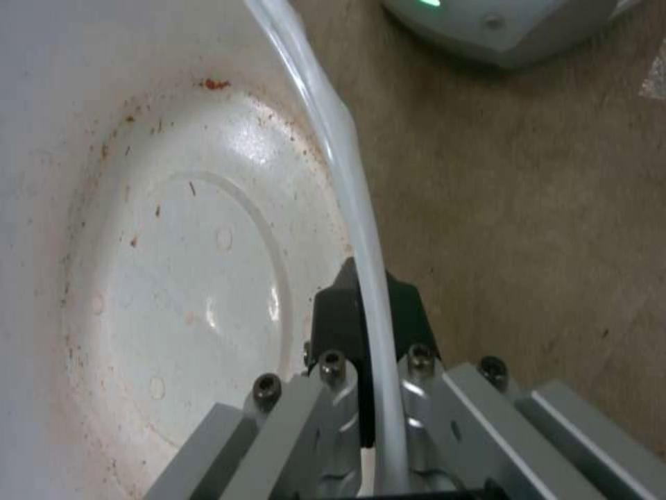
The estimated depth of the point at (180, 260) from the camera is 19.5cm.
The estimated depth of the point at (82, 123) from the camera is 18.4cm.
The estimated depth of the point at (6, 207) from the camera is 17.6cm.
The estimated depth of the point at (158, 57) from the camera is 17.2cm.
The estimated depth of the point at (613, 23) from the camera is 54.4cm.
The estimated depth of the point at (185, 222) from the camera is 19.4cm.
